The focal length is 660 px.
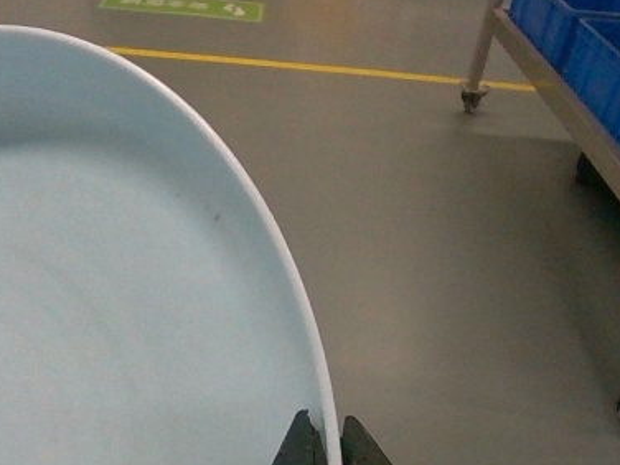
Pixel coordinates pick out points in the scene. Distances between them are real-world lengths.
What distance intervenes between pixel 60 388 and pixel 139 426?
20mm

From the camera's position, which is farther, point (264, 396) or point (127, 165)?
point (127, 165)

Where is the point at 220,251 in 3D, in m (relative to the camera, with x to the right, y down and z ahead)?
(-0.016, 0.003, 0.118)

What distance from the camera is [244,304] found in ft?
0.371

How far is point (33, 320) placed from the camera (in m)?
0.130

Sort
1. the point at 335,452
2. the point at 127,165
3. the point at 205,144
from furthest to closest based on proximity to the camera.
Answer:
the point at 127,165, the point at 205,144, the point at 335,452

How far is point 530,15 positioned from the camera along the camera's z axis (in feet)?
7.074

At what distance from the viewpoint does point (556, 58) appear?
1.971 m

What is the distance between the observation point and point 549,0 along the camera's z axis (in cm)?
203.2

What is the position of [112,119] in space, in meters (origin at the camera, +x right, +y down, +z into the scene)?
(-0.038, -0.021, 0.125)

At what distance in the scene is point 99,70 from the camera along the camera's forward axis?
11.9cm

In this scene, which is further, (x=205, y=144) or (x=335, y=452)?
(x=205, y=144)

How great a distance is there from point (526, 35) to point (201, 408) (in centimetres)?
226.5

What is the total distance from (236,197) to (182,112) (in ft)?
0.056

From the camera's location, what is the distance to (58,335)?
127 mm

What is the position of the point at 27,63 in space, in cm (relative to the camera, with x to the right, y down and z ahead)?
(-5.4, -3.3, 12.6)

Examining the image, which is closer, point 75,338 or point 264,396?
point 264,396

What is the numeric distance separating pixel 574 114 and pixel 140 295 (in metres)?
1.810

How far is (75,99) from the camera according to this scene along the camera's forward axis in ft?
0.417

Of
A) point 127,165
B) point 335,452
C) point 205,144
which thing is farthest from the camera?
point 127,165

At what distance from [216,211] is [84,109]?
35 mm

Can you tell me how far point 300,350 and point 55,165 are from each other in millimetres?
74

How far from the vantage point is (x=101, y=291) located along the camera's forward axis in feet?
0.415
